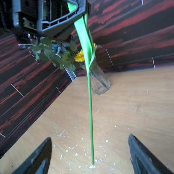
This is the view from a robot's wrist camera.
Report the distance the yellow sunflower at pixel (x=79, y=56) lies ahead of the fingertips along the gripper's heading. Measure in millimetres.
Answer: 399 mm in the pointing direction.
Is the vase at pixel (x=100, y=85) positioned less than 1000 mm from the arm's fingertips? (Y/N)
Answer: Y
How far apart sideways are the gripper tips and the yellow sunflower at pixel (x=79, y=56), and in what direction? Measure in millimetres.
Answer: For the yellow sunflower at pixel (x=79, y=56): 44 mm left.
